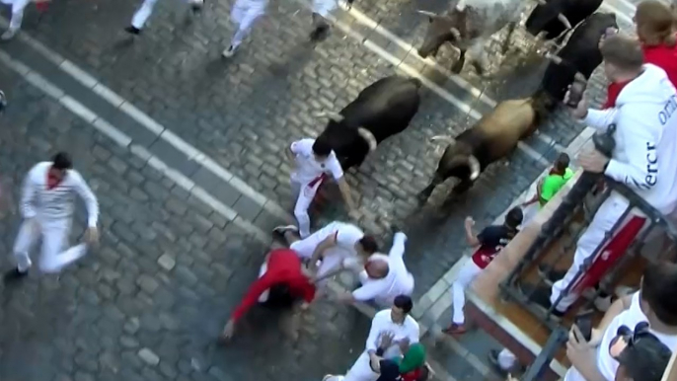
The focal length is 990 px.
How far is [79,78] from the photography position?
12125 mm

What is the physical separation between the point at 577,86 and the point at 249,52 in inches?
246

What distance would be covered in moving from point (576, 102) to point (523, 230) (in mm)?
1814

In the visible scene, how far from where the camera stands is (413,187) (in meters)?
12.2

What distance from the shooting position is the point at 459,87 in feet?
45.0

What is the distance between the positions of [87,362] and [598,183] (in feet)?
17.6

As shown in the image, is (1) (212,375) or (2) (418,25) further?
(2) (418,25)

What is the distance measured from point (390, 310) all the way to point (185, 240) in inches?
121

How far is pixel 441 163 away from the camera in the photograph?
1177cm

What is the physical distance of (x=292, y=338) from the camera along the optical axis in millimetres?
10367

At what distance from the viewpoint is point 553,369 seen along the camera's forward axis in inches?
304

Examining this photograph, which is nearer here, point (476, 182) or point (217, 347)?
point (217, 347)

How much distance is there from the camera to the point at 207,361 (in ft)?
32.7

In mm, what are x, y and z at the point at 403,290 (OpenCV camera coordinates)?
(625, 969, 9594)

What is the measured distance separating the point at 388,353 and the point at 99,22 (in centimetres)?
645

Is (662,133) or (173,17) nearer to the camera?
(662,133)

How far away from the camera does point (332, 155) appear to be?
1052cm

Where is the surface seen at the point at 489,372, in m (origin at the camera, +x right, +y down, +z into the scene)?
(1.61, 1.94, 10.55)

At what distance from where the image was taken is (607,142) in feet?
21.3

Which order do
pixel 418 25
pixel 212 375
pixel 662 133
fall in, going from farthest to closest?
1. pixel 418 25
2. pixel 212 375
3. pixel 662 133

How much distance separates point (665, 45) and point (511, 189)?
18.0 feet

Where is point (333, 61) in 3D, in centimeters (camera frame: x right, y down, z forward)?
(-7, -174, 1338)

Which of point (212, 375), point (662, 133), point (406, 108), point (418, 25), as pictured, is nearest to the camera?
point (662, 133)
